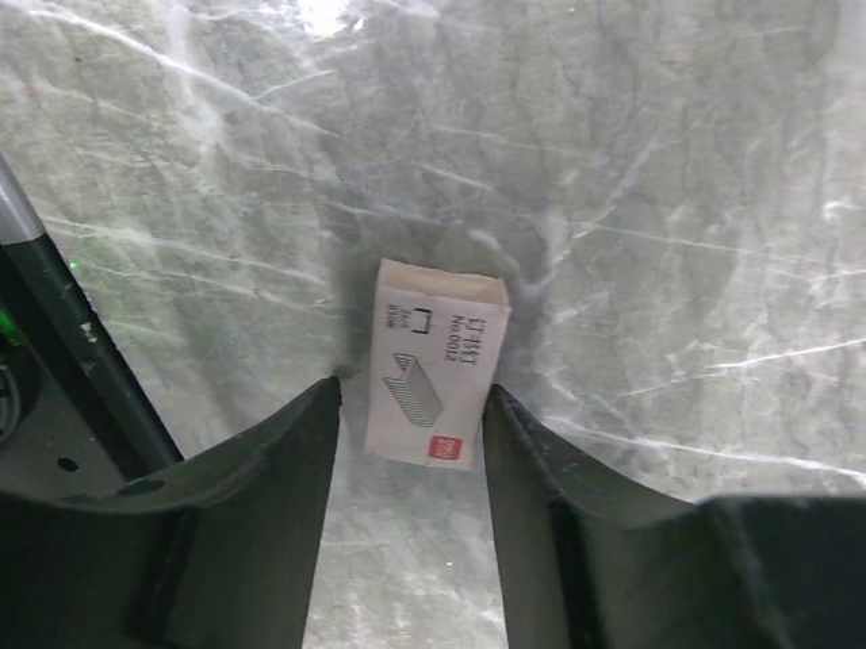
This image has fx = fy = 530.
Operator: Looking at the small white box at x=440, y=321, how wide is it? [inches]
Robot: 1.2
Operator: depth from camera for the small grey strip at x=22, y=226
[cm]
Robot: 12.9
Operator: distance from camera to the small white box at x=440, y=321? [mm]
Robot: 123
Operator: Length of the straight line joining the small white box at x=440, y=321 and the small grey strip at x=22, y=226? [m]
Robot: 0.106
